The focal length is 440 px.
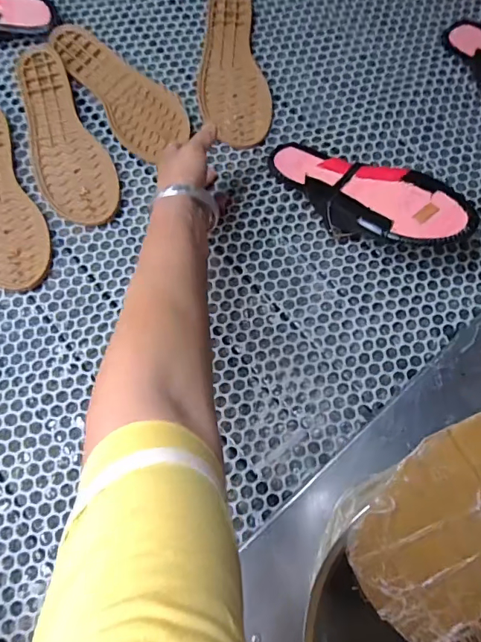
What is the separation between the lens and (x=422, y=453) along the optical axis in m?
0.27

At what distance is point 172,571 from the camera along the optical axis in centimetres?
16.5

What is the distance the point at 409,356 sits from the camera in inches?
18.41

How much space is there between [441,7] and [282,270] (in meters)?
0.45

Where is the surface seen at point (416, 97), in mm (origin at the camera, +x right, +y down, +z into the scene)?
(222, -282, 560)

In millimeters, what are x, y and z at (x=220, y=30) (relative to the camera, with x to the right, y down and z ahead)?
(-27, -380, 581)

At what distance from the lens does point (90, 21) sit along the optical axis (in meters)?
0.59

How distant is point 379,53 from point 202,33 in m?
0.23

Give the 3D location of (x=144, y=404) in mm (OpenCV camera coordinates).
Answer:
(-54, 47, 249)

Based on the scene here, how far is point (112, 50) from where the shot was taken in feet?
1.87

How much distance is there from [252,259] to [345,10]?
38.8 centimetres

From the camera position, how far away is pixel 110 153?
54.0cm

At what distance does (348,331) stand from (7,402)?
36.1 cm

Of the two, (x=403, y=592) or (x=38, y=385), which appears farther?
(x=38, y=385)

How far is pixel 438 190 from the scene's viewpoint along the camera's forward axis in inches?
17.71

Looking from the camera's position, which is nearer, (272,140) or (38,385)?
(38,385)

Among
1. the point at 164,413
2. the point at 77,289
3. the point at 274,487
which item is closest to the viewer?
the point at 164,413

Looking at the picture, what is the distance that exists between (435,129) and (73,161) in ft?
1.46

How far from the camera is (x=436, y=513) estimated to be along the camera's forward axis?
27.2 cm

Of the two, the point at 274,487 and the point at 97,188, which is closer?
the point at 274,487

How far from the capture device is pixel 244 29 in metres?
0.58

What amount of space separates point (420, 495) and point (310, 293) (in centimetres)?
26.0

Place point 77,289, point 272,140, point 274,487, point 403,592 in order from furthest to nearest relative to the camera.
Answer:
point 272,140, point 77,289, point 274,487, point 403,592
